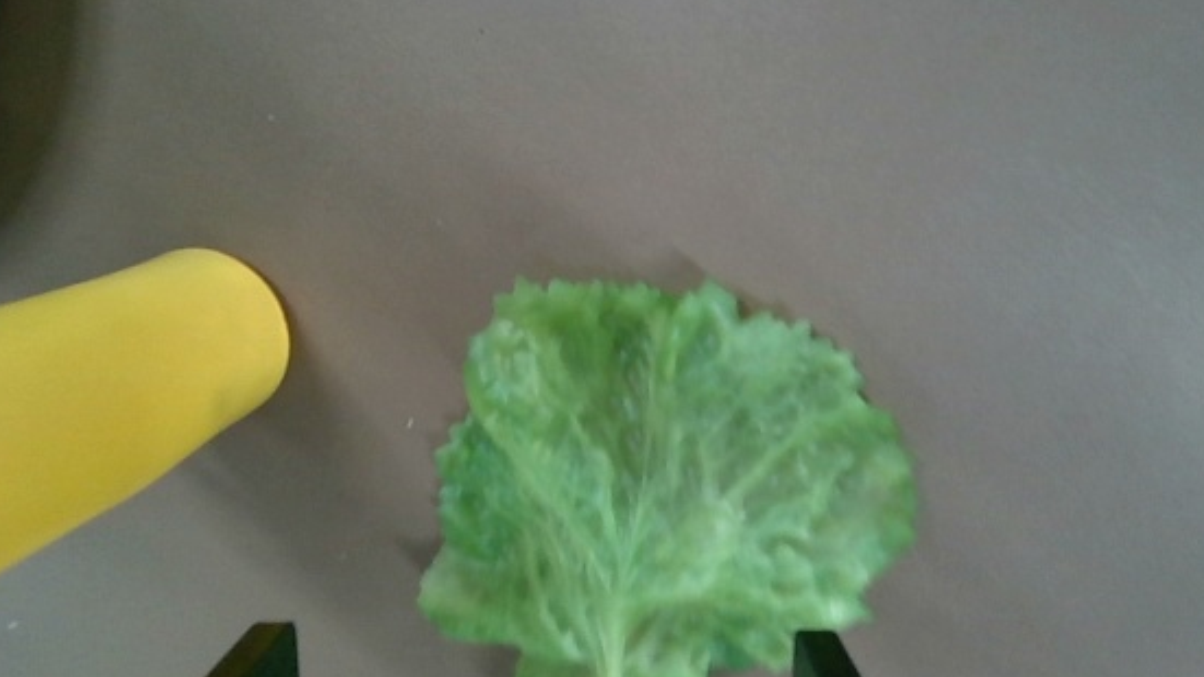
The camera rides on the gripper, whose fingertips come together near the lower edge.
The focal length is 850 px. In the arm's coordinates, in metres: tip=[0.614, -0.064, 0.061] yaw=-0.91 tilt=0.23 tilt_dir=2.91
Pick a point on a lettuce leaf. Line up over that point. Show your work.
Lettuce leaf: at (678, 488)
Where the gripper would land: (592, 546)
Gap right in the picture ~ 0.020 m
Gap up in the picture ~ 0.015 m
Picture right, in the arm's axes = (cos(yaw), sin(yaw)) = (cos(-0.91), sin(-0.91)) = (0.614, -0.790)
Picture up, in the arm's axes = (-sin(yaw), cos(yaw)) = (0.790, 0.614)
Move = gap right * picture right + gap up * picture up = 0.020 * (0.614, -0.790) + 0.015 * (0.790, 0.614) = (0.024, -0.007) m
Goal = tip + move = (0.614, -0.064) + (0.024, -0.007) = (0.638, -0.071) m
Distance to move = sqrt(0.024**2 + (-0.007)**2) = 0.025 m
Already lined up (within 0.02 m)? 0.025 >= 0.02, so no
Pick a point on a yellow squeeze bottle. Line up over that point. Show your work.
Yellow squeeze bottle: at (51, 402)
Where the gripper would land: (592, 546)
Gap right in the picture ~ -0.092 m
Gap up in the picture ~ 0.048 m
Picture right, in the arm's axes = (cos(yaw), sin(yaw)) = (cos(-0.91), sin(-0.91)) = (0.614, -0.790)
Picture up, in the arm's axes = (-sin(yaw), cos(yaw)) = (0.790, 0.614)
Move = gap right * picture right + gap up * picture up = -0.092 * (0.614, -0.790) + 0.048 * (0.790, 0.614) = (-0.019, 0.102) m
Goal = tip + move = (0.614, -0.064) + (-0.019, 0.102) = (0.595, 0.038) m
Distance to move = sqrt((-0.019)**2 + 0.102**2) = 0.104 m
Already lined up (within 0.02 m)? 0.104 >= 0.02, so no
